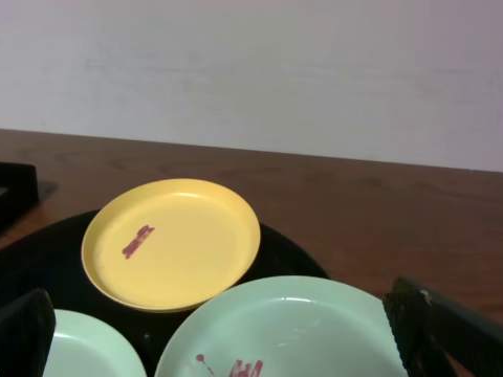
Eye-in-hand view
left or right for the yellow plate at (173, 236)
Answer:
Left, judging by the image.
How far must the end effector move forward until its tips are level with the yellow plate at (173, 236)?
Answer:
Roughly 24.7 centimetres.
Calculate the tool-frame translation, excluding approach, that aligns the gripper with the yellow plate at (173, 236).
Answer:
You'd move 4.3 centimetres left and 13.4 centimetres down.
